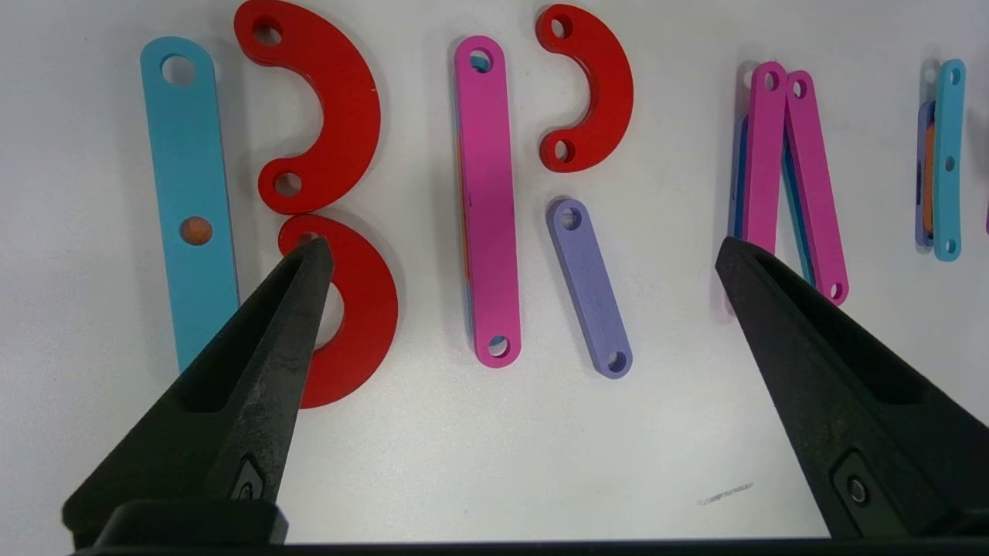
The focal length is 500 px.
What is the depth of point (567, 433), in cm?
23.4
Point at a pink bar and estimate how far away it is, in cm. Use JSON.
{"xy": [482, 87], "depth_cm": 19.5}
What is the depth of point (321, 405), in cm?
18.5
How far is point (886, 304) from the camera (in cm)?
30.8
